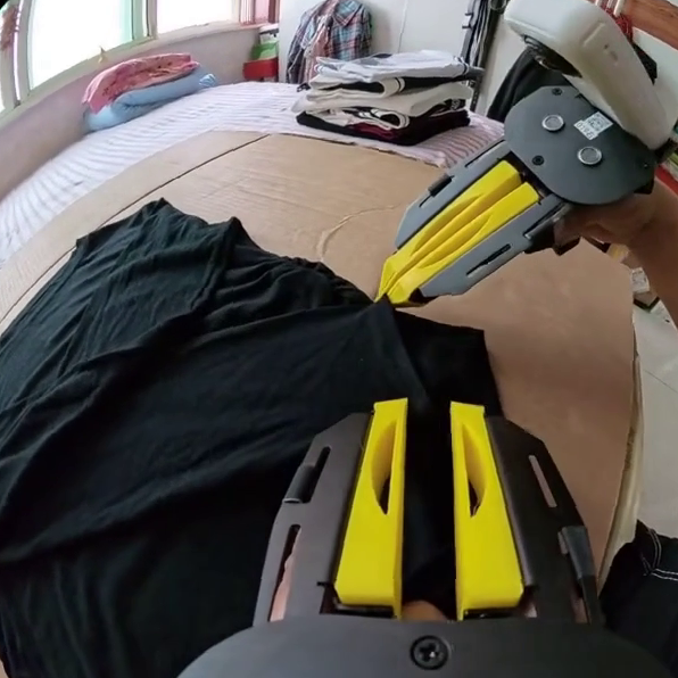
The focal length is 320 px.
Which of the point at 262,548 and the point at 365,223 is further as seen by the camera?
the point at 365,223

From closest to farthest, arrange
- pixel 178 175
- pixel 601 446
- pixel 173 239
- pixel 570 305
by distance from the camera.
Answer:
pixel 601 446 → pixel 570 305 → pixel 173 239 → pixel 178 175

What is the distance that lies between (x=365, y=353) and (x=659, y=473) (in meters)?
1.38

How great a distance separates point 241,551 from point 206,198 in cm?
49.3

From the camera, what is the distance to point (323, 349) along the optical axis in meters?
0.25

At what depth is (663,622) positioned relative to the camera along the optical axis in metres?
0.09

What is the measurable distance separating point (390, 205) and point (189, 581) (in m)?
0.45

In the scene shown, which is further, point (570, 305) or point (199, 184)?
point (199, 184)

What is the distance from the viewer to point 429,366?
23.1 centimetres

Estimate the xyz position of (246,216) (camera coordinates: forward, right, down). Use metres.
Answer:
(0.422, -0.128, -0.165)

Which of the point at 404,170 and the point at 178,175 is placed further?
the point at 178,175

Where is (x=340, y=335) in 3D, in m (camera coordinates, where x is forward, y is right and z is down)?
(0.251, 0.001, -0.003)

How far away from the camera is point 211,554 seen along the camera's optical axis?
6.53 inches

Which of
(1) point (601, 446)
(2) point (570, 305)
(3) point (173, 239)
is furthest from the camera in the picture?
(3) point (173, 239)

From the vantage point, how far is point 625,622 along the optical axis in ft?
0.36

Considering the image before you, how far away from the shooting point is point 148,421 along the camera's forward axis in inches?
8.69

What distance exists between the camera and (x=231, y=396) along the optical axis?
0.750 feet

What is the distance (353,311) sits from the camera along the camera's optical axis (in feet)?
0.86

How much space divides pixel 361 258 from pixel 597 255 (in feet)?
1.17

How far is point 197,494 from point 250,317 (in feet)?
0.48

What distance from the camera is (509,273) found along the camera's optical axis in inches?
12.83

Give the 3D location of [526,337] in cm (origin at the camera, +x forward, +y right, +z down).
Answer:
(26.7, 17.4, -0.7)

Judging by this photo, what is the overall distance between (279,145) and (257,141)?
0.08m
